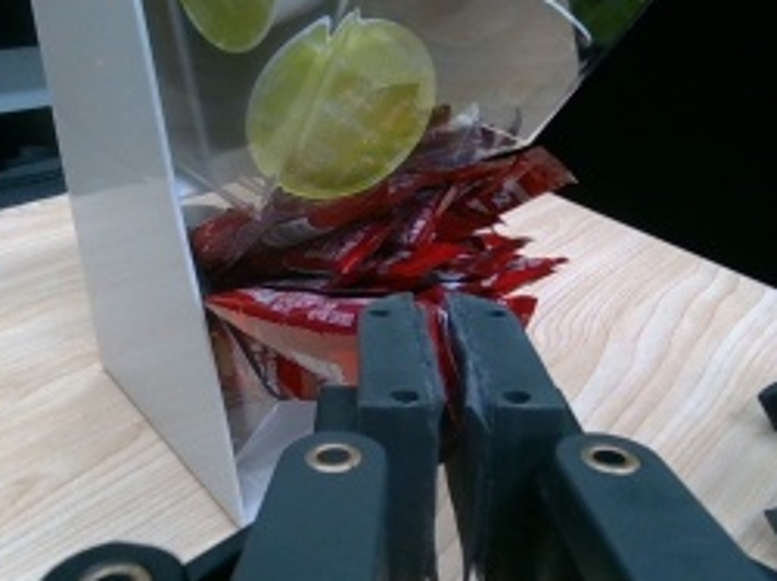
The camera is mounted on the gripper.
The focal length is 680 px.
| width of the pod lid at [343, 107] | 5.1 cm |
| the pod lid at [343, 107] distance to camera | 17.2 cm |
| depth at the red sachet at [287, 321] | 16.7 cm |
